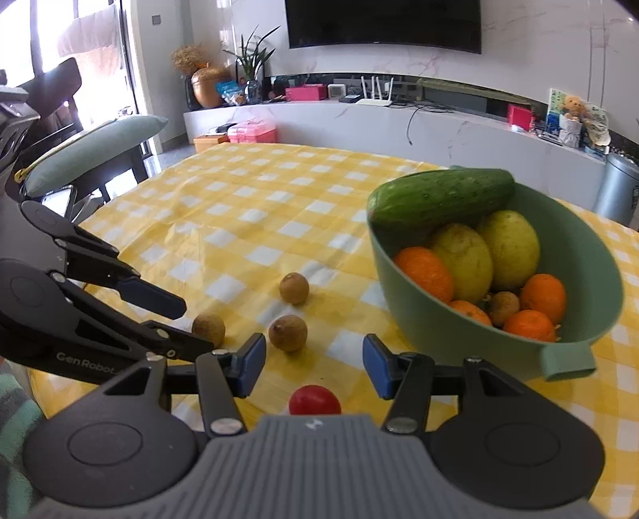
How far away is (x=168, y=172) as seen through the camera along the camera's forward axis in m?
0.547

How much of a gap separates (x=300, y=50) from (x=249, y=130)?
26.99 inches

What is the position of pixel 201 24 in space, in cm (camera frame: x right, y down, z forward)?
(-95.7, -207.5, 176.3)

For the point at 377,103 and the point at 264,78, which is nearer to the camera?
the point at 377,103

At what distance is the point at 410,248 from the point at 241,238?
0.199 meters

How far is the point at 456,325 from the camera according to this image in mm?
122

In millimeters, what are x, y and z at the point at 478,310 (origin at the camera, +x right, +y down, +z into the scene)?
(107, 27, 173)

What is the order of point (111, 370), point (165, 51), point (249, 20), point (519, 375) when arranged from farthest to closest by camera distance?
1. point (165, 51)
2. point (249, 20)
3. point (519, 375)
4. point (111, 370)

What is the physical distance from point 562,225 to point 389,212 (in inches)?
6.88

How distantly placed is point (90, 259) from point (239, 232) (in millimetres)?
197

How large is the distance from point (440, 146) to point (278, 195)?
53.86 inches

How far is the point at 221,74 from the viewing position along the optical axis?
6.146 feet

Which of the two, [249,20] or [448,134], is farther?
[249,20]

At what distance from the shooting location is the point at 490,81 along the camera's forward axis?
4.022 ft

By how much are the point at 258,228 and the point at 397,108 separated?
1446 millimetres

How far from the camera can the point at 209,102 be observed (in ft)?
6.516

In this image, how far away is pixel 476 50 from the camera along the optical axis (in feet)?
3.588

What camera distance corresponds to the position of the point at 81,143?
1.839 ft

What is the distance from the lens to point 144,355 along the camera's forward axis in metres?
0.111

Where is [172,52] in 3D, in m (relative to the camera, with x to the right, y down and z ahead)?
(-1.185, -1.807, 1.808)

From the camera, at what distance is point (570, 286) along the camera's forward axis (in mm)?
179

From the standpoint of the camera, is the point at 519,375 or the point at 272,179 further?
the point at 272,179

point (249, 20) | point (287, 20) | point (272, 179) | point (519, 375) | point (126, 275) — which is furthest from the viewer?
point (249, 20)
